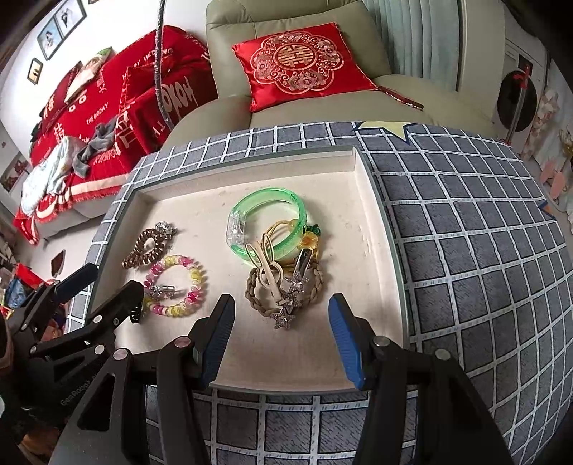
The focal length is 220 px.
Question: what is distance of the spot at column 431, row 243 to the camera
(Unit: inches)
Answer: Its depth is about 6.5 inches.

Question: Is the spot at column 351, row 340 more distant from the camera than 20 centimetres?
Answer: Nope

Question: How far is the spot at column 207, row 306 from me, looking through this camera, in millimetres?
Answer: Around 175 millimetres.

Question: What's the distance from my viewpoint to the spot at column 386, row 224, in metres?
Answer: The spot at column 386, row 224 sits about 0.150 metres away.

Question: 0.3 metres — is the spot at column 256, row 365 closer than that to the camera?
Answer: Yep

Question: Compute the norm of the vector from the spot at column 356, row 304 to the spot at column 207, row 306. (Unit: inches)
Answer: Looks like 4.8 inches.

